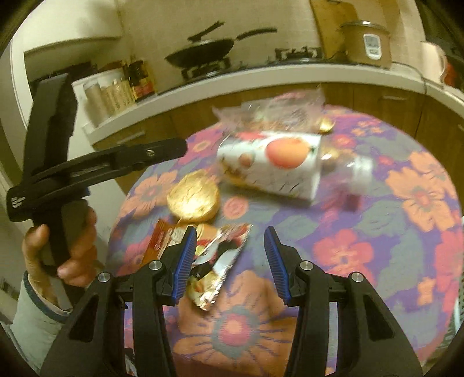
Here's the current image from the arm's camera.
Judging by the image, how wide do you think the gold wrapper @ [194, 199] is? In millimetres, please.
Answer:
~55 millimetres
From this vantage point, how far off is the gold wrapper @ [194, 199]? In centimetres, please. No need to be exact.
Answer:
~19 centimetres
